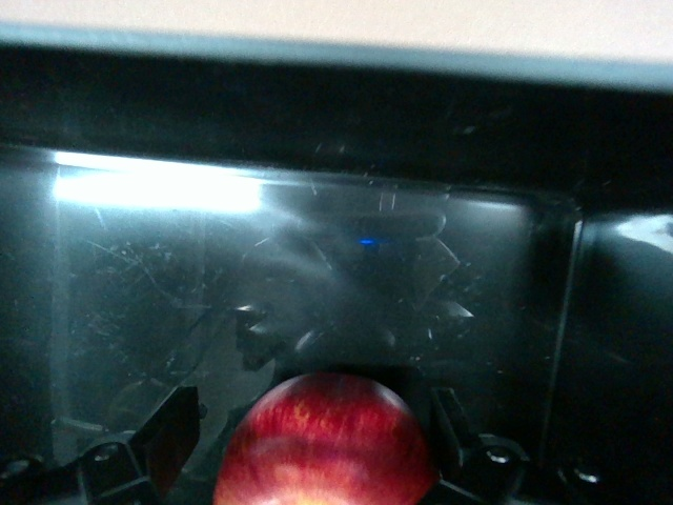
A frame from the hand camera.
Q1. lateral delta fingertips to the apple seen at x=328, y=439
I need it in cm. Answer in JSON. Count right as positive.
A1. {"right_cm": 0.7}

